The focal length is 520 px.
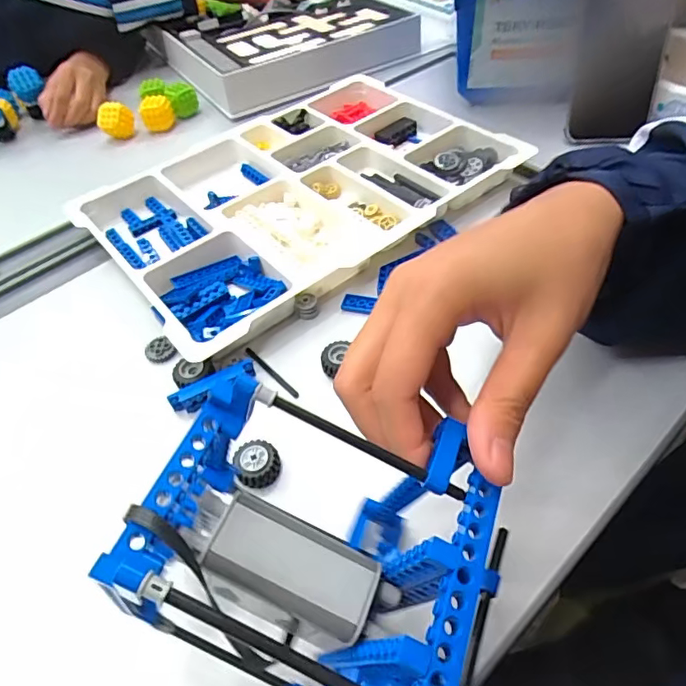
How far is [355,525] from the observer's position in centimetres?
29.5

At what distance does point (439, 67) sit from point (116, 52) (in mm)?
458

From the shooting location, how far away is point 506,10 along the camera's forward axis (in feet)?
1.610

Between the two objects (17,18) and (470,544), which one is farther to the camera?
(17,18)

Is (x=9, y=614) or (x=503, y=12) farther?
(x=503, y=12)

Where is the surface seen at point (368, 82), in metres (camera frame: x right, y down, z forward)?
(0.030, -0.309, 0.624)

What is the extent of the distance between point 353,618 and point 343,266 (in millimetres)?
281

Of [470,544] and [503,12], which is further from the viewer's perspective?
[503,12]

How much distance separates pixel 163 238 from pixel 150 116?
0.241m

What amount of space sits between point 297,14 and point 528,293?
72.2 centimetres

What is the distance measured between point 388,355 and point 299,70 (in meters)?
0.582

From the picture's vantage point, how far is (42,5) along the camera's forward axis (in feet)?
2.212

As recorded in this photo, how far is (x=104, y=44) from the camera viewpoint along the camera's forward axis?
73.8 cm

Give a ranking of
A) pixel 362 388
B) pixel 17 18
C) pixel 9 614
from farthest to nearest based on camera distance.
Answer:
1. pixel 17 18
2. pixel 9 614
3. pixel 362 388

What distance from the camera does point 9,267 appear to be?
49.8 centimetres

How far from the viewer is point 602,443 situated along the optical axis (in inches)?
12.64

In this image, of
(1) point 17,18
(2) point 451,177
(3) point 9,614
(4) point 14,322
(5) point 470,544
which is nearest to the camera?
(5) point 470,544

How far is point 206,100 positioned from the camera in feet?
2.245

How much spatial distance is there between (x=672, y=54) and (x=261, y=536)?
551 mm

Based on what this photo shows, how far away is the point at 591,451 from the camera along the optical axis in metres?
0.317

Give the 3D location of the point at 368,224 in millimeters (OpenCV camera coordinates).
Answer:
(22, -102, 454)

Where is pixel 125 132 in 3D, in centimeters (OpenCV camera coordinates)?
(-26.6, -25.7, 64.3)

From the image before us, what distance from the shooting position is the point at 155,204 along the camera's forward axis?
533mm
